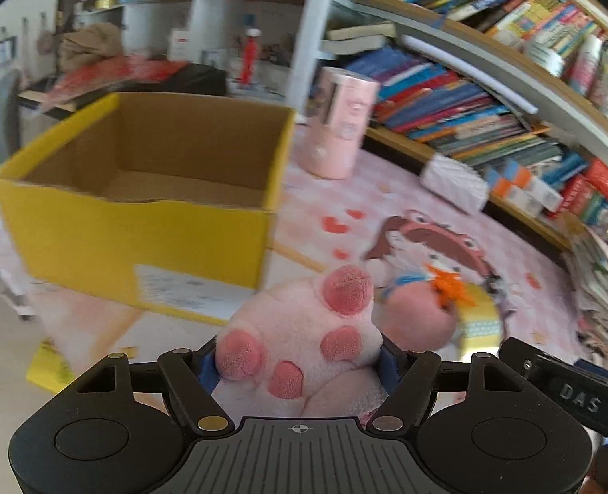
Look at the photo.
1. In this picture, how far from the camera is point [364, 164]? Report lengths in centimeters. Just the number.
52.3
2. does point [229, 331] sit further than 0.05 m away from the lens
Yep.
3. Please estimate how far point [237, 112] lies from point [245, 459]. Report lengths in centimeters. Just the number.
33.6
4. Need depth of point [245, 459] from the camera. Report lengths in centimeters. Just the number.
4.6
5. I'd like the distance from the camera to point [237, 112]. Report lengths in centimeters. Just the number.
31.2
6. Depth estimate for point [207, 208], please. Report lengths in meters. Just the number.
0.152
